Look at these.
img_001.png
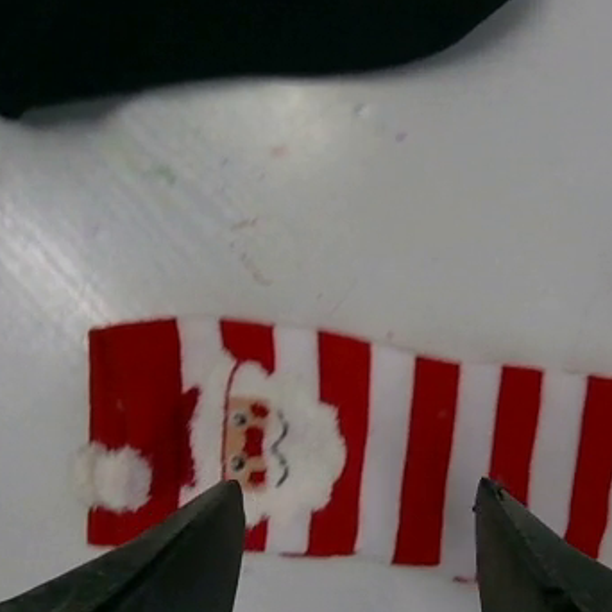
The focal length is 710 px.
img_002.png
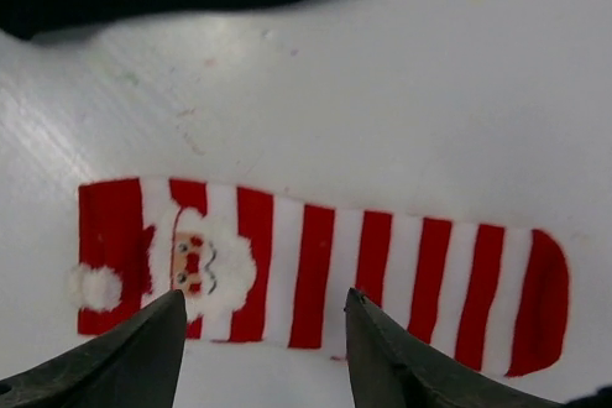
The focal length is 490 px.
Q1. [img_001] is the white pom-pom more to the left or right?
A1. left

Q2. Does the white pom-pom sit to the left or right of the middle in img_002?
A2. left

